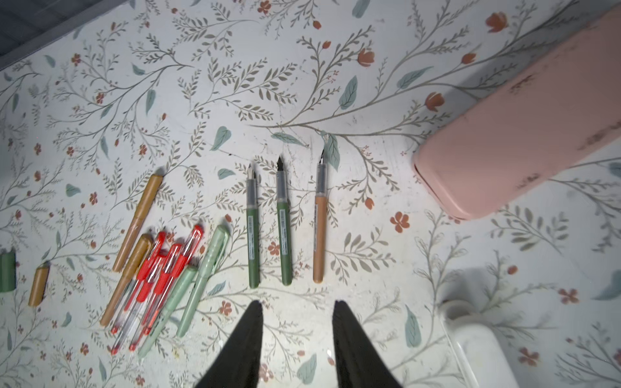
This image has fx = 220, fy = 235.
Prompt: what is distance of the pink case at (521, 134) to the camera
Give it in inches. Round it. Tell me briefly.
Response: Maybe 6 inches.

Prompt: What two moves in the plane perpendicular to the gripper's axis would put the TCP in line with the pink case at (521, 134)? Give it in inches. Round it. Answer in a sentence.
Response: It's 6 inches right and 2 inches up.

